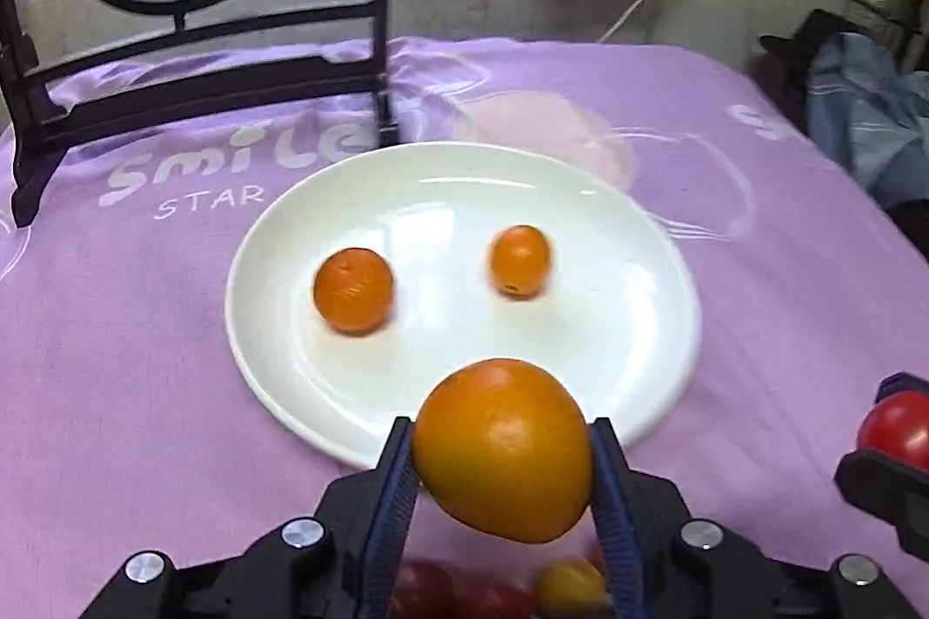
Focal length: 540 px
Estimate the orange fruit's real width, not how big it looks in the image. Give it in centimeters.
3.7 centimetres

how far away is the white plate from the camera in this shot
Give it in centimeters.
33.3 centimetres

Distance, the orange fruit seen at (504, 452) to the white plate seen at (622, 269) (centimeters)?
25.1 centimetres

